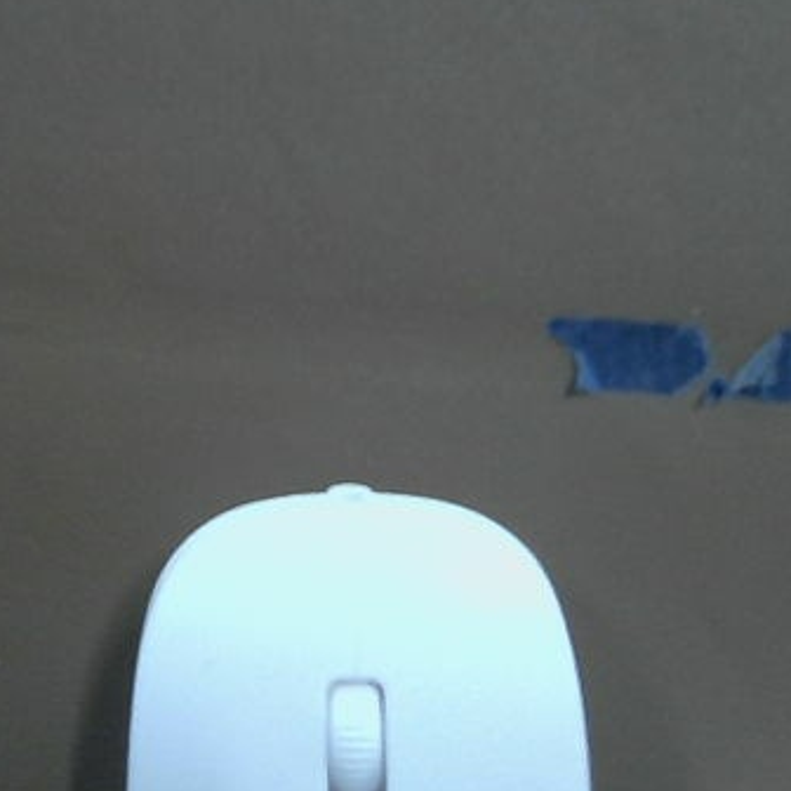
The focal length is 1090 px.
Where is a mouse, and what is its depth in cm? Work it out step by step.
Position in the image: (359, 662)
Endpoints: (137, 657), (573, 657)
Apparent size = 573 - 137 = 436 px
Physical size ≈ 5.1 cm
Depth = focal length × physical size / apparent size = 1090 × 5.1 / 436 = 12.8 cm
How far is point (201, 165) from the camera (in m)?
0.15
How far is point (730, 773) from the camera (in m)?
0.16
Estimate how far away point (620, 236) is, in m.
0.15
